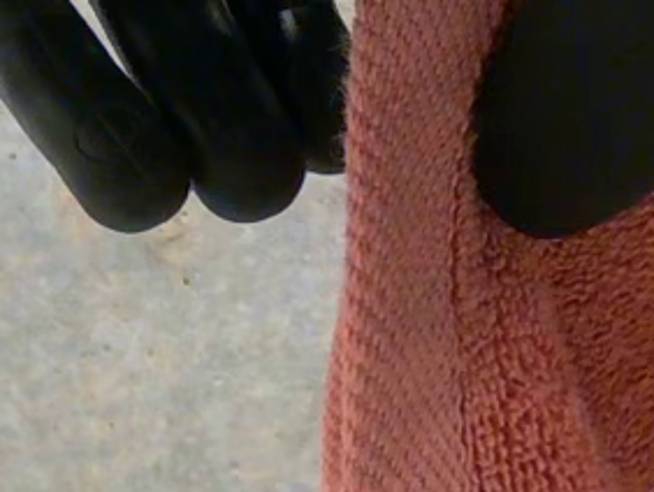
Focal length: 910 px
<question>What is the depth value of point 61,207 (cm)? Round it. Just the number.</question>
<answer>60</answer>
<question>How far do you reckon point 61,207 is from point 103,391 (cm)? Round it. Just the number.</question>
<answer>12</answer>
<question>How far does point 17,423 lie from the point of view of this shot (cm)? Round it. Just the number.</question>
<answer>58</answer>
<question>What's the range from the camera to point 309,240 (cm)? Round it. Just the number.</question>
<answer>62</answer>
